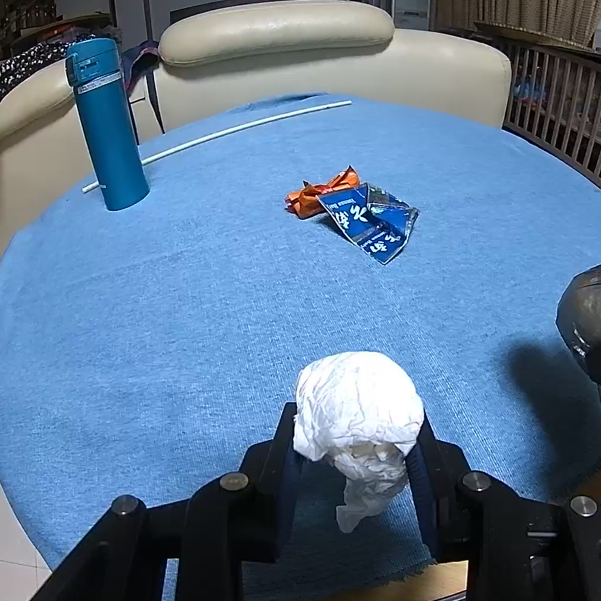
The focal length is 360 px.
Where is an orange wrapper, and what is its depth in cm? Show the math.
Pixel: (302, 203)
Opposite edges: (292, 212), (352, 168)
Apparent size = √((352 - 292)² + (212 - 168)²) = 74 px
True size ≈ 7.2 cm
Depth = focal length × true size / apparent size = 360 × 7.2 / 74 = 35.0 cm
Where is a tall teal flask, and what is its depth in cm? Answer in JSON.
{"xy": [95, 75], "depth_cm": 25.6}
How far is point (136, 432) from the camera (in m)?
0.18
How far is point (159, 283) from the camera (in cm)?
27.7
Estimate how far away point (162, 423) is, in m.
0.19
